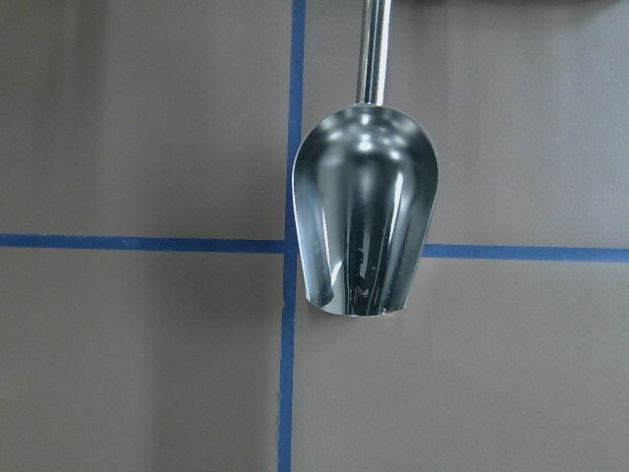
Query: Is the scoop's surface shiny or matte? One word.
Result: Shiny
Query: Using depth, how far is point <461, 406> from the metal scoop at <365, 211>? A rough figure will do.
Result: 16 centimetres.
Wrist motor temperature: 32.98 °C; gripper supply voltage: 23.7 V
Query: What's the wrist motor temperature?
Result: 32.98 °C
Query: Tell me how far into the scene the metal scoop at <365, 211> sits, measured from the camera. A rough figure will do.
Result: 31 centimetres.
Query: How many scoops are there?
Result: Just one
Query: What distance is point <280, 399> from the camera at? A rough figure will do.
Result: 34 centimetres.
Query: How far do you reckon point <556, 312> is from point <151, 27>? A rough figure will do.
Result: 37 centimetres.
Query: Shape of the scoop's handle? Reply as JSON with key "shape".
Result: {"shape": "cylindrical"}
